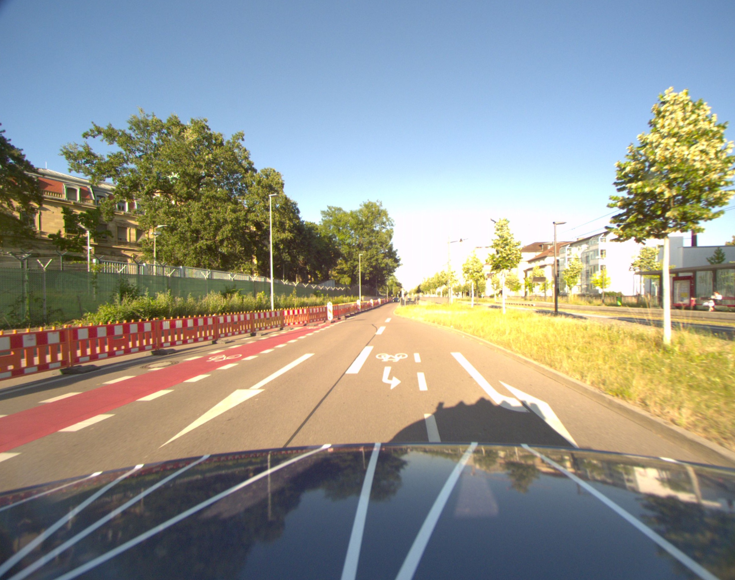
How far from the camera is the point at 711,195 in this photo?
5248mm

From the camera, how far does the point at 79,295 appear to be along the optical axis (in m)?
11.7

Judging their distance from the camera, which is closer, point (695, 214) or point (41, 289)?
point (695, 214)

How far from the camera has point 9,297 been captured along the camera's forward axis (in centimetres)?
990

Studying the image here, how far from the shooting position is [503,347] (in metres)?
7.60

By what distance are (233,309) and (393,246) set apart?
1974 inches

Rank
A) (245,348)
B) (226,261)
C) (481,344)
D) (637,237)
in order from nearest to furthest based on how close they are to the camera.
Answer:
(637,237)
(481,344)
(245,348)
(226,261)

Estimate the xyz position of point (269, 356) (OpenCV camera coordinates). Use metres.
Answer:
(-2.90, 2.00, 8.55)

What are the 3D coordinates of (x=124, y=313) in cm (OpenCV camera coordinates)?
(-936, 91, 1140)

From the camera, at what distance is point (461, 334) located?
35.3ft

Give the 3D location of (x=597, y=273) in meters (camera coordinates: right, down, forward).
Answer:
(39.98, -2.76, 48.03)

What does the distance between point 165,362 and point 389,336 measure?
24.3 feet

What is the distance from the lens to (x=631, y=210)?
6.21 meters

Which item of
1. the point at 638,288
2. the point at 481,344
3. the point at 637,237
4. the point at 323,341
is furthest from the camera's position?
the point at 638,288

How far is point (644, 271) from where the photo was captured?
946 inches

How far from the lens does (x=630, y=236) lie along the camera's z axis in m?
6.48

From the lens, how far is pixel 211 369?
715cm

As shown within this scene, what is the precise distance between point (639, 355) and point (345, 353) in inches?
282

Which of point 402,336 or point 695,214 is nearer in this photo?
point 695,214

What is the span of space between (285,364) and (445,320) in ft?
32.2

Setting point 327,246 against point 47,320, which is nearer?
point 47,320

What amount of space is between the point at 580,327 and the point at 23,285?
1938cm

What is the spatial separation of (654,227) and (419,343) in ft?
21.8
